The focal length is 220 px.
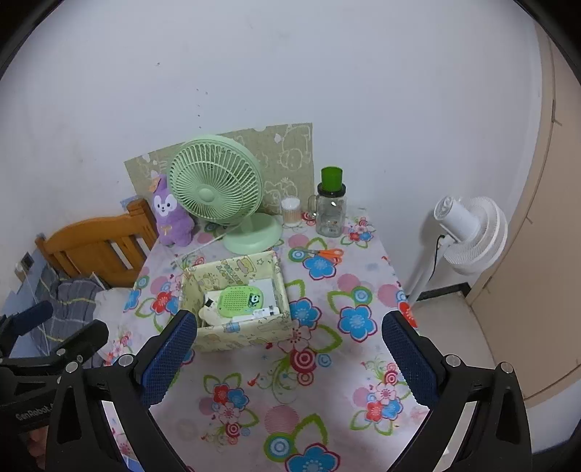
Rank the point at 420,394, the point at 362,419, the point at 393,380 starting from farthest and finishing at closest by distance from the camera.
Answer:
1. the point at 393,380
2. the point at 362,419
3. the point at 420,394

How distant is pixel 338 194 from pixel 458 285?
125.3 centimetres

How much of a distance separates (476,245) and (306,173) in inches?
23.39

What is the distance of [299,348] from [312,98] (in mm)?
585

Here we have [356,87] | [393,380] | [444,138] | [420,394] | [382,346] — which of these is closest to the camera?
[420,394]

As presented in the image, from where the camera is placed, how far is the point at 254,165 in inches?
15.62

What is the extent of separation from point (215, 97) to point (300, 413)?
71.6 centimetres

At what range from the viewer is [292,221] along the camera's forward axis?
0.651 m

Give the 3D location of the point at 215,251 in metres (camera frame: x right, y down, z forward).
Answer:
(-0.208, 0.007, 0.612)

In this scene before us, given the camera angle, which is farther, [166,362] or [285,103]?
[285,103]

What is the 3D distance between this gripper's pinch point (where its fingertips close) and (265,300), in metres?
0.315

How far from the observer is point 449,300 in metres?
1.164

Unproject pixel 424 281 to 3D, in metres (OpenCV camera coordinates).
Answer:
(0.548, 0.133, 0.778)

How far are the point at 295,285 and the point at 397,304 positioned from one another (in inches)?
9.15

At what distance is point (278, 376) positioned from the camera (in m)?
0.352

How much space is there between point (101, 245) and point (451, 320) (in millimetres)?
1904

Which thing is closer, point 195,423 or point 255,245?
point 195,423

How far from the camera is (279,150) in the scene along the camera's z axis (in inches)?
22.82

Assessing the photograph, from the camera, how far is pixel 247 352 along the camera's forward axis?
0.390 metres

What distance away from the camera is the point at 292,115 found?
0.515 m

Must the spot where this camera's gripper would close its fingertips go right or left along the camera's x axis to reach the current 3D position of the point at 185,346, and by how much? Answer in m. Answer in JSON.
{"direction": "left", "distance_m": 0.048}

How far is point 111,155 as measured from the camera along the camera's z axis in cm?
51.1

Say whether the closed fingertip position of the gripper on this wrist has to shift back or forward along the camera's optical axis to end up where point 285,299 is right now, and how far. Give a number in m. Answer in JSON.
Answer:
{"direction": "forward", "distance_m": 0.232}

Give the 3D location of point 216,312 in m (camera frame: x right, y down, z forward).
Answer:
(-0.143, 0.127, 0.416)

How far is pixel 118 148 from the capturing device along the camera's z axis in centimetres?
50.2

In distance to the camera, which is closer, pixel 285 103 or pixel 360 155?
pixel 285 103

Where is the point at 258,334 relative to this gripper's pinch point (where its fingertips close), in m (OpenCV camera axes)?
(-0.053, 0.112, 0.234)
